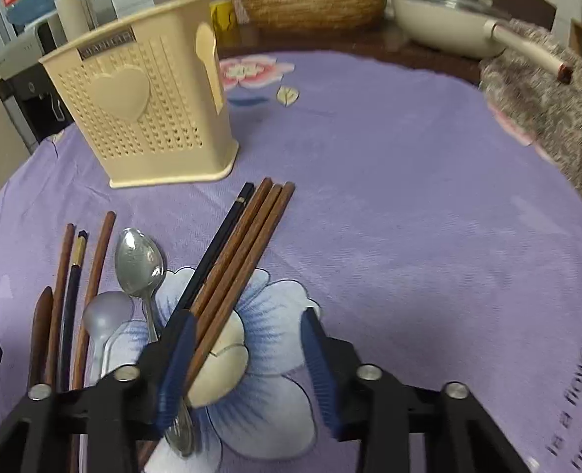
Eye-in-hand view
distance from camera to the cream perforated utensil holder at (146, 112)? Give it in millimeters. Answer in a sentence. The cream perforated utensil holder at (146, 112) has a depth from the camera of 204 mm.
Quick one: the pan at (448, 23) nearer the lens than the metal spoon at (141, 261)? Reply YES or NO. NO.
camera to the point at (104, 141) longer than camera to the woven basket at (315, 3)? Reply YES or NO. NO.
